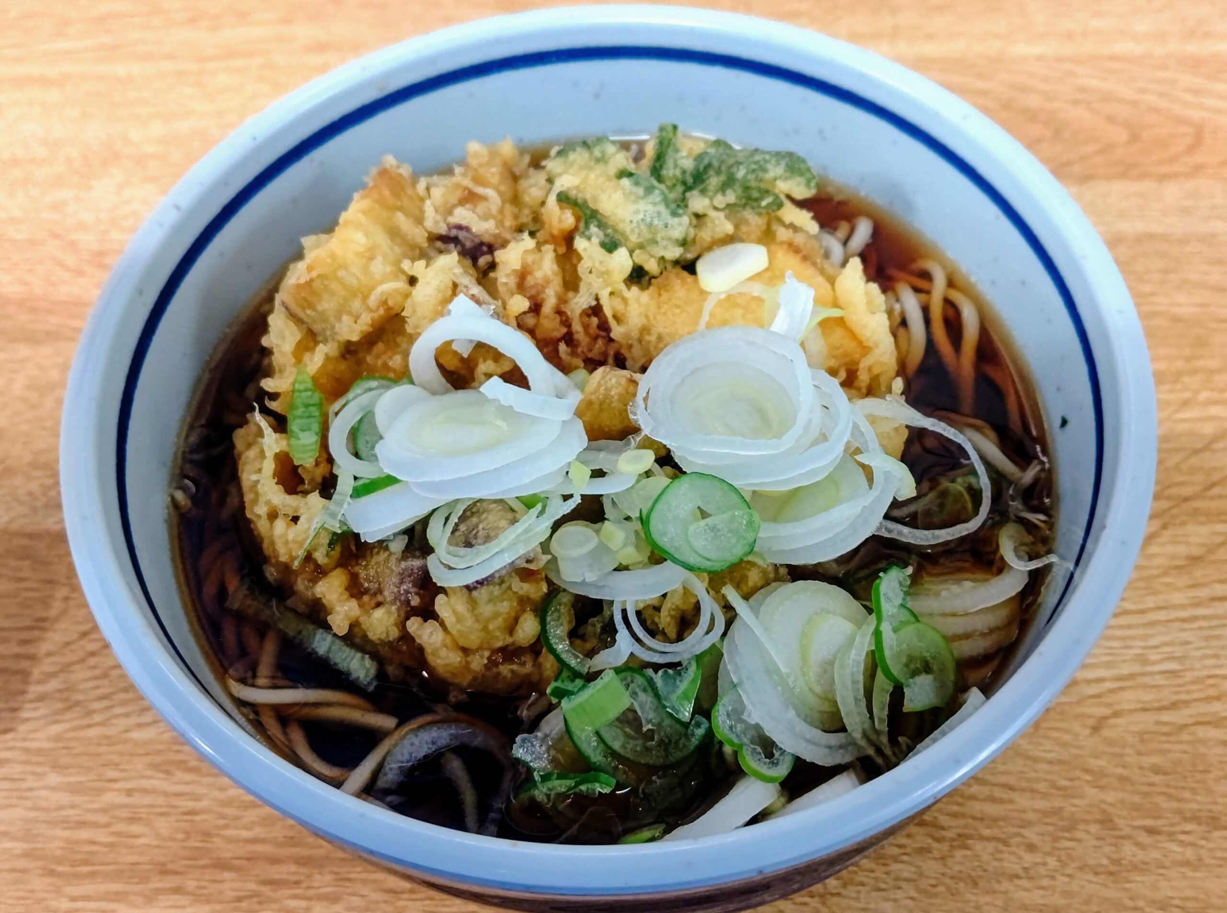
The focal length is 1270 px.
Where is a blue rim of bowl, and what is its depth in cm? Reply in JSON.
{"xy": [702, 59], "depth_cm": 22.6}
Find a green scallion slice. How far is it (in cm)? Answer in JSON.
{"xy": [909, 647], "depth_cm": 18.0}
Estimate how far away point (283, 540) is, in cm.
19.6
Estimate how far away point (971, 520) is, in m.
0.207
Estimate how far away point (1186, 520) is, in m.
0.222
